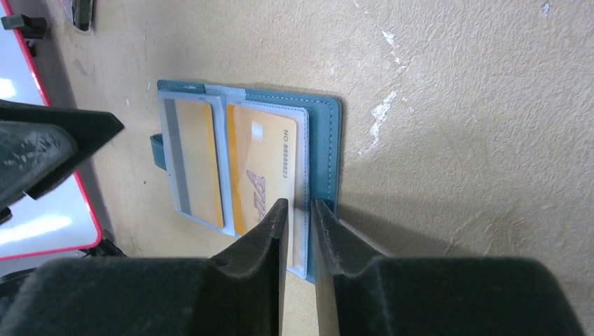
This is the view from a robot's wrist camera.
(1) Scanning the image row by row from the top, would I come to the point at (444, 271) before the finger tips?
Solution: no
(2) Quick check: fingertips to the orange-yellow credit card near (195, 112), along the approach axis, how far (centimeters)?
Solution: about 6.7cm
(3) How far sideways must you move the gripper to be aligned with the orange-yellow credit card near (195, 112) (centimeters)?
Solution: left 6.6cm
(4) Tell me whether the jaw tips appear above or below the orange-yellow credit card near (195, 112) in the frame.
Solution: below
